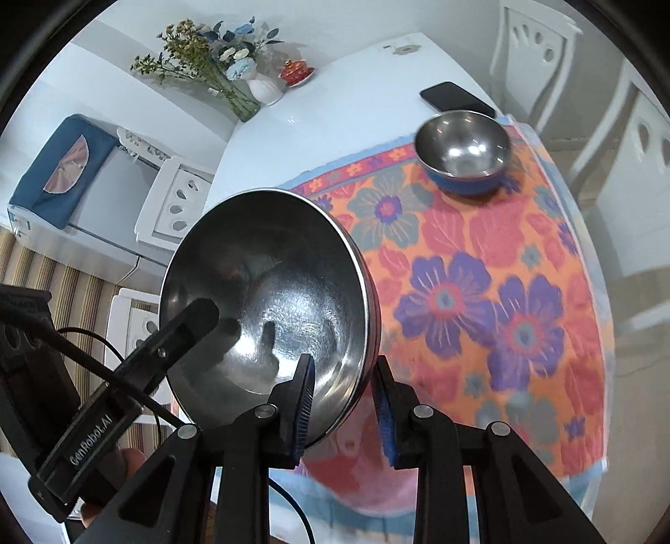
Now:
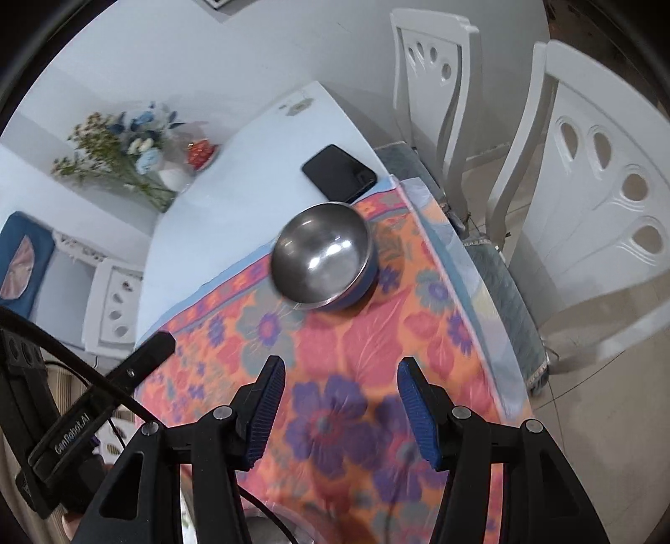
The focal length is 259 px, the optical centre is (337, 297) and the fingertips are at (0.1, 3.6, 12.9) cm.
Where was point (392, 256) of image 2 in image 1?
[514, 169]
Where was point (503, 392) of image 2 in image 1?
[595, 297]
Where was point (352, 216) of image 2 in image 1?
[494, 126]
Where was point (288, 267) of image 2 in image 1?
[432, 147]
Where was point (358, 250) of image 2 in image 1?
[494, 152]
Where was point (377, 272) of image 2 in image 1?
[502, 177]
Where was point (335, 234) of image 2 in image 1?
[473, 136]
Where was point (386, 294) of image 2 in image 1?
[510, 195]
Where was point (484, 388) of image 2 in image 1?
[585, 286]
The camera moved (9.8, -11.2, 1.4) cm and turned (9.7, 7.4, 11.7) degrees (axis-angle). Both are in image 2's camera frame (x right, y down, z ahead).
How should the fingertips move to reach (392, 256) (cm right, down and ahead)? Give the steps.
Match in image 1: (514, 169)
Lens distortion: too large to triangulate
Depth by eye ≈ 28.4 cm
Right of the camera ≈ 6.2 cm
Down from the camera ≈ -4.6 cm
From the fingertips = (right, down, depth) − fingertips = (6.2, -4.6, 28.4) − (0.1, 3.6, 12.9) = (6.1, -8.2, 15.5) cm
If I closed now, would that point be between the fingertips? no
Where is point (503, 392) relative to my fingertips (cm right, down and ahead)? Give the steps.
Match in image 1: (595, 297)
Lens distortion: too large to triangulate
Depth by eye ≈ 19.6 cm
Right of the camera ≈ 15.7 cm
Down from the camera ≈ 9.0 cm
From the fingertips = (right, down, depth) − fingertips = (15.7, 9.0, 19.6) − (0.1, 3.6, 12.9) = (15.6, 5.4, 6.7) cm
If I closed now, would that point be between the fingertips? no
